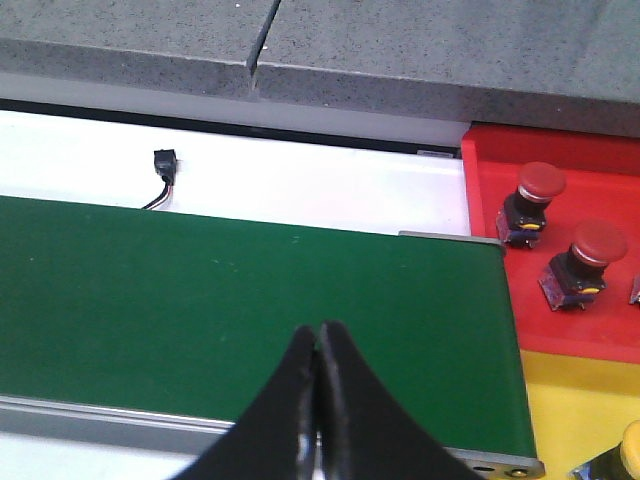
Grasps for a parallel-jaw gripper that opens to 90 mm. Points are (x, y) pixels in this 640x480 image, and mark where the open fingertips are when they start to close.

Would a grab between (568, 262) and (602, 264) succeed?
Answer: No

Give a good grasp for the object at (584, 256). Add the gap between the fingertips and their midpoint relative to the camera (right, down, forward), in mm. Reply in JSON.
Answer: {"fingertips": [[541, 260], [629, 267]], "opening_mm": 66, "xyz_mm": [205, 27, 380]}

